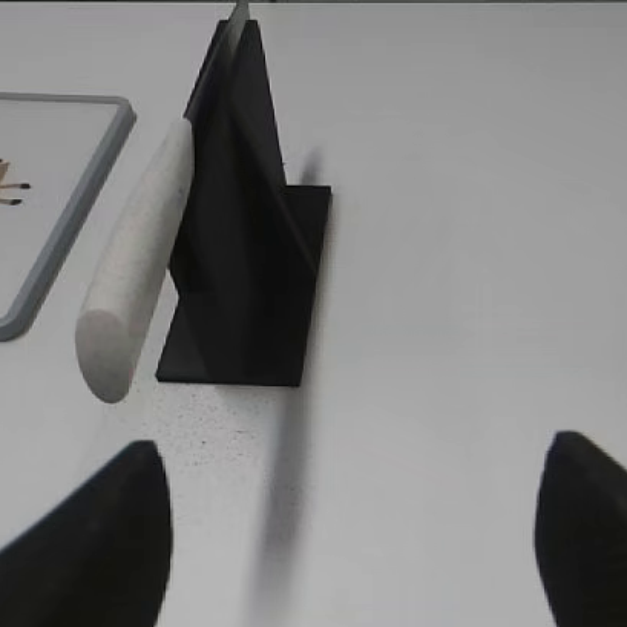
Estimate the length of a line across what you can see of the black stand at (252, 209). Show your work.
Real size ≈ 16.9 cm
Opposite edges: (231, 383), (268, 85)
Size in pixels = √((268 − 231)² + (383 − 85)²) = 300 px
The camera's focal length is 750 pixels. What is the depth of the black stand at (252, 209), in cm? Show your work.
Distance from the camera = focal length × real size / size in pixels = 750 × 16.9 / 300 = 42.2 cm
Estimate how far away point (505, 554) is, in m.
0.337
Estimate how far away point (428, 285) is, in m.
0.437
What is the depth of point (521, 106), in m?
0.538
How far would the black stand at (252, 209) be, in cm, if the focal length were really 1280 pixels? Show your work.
Distance from the camera = focal length × real size / size in pixels = 1280 × 16.9 / 300 = 72.1 cm
